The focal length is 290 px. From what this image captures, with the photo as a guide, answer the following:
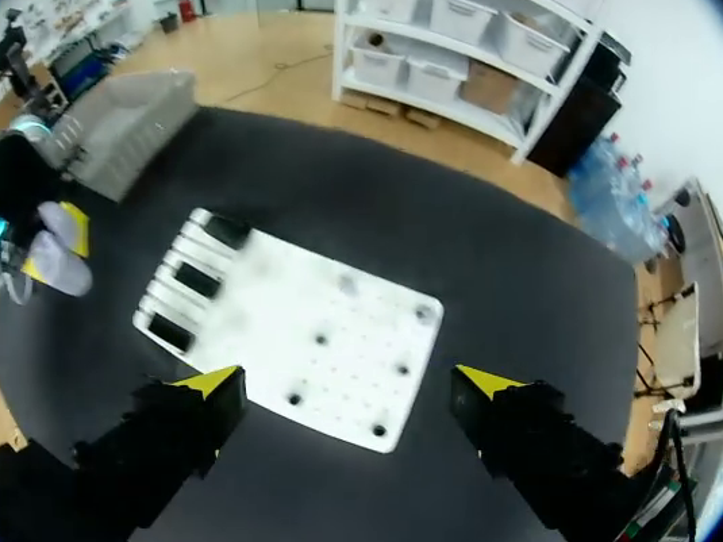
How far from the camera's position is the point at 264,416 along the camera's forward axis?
0.23 meters

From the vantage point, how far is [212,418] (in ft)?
0.23

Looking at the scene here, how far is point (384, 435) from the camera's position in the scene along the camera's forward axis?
22.7 centimetres

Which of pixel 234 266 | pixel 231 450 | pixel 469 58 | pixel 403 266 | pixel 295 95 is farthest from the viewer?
pixel 295 95

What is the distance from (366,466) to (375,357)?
109 mm

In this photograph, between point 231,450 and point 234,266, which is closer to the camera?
point 231,450

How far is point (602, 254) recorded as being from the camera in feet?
1.13

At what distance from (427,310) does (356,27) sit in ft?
5.39

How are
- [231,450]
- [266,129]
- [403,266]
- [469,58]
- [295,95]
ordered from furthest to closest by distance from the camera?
[295,95], [469,58], [266,129], [403,266], [231,450]

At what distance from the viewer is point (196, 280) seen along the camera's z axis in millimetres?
244

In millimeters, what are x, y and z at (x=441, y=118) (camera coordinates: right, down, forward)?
(489, -934, 1525)

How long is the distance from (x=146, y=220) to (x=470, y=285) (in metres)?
0.41

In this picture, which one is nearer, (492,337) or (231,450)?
(231,450)

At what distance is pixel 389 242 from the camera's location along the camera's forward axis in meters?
0.31

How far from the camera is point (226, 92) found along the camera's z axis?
4.996 feet

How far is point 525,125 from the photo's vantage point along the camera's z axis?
1404 mm

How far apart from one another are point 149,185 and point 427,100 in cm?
146.4

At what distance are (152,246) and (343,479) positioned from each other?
1.101 ft

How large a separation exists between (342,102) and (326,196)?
4.901 ft

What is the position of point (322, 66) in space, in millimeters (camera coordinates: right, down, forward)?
(-281, -1482, 1677)

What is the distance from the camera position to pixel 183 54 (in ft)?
5.92

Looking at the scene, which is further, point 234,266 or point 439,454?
point 234,266

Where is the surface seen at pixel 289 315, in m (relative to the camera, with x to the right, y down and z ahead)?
(-0.068, 0.042, 0.263)
